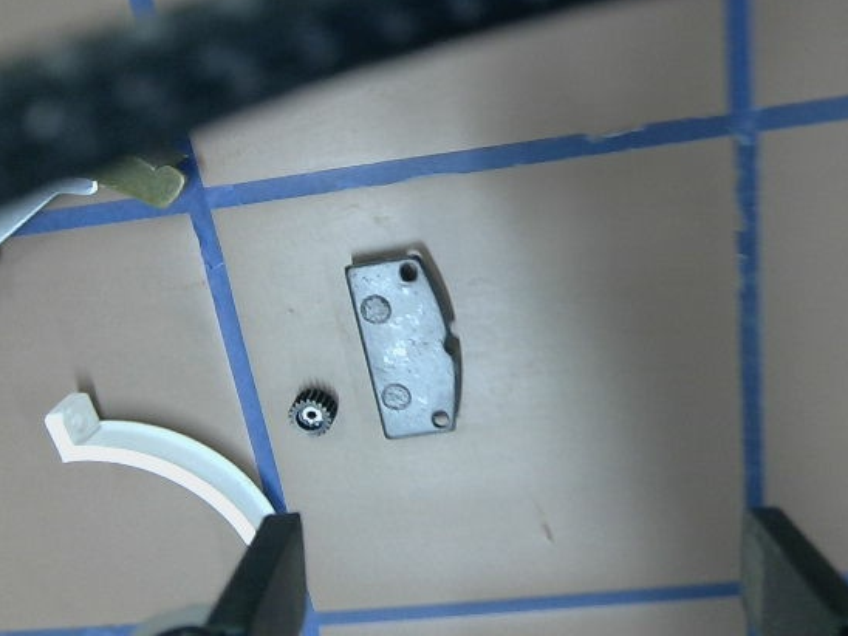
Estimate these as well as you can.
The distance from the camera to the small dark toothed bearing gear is 0.347m.
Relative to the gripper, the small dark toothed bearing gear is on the left.
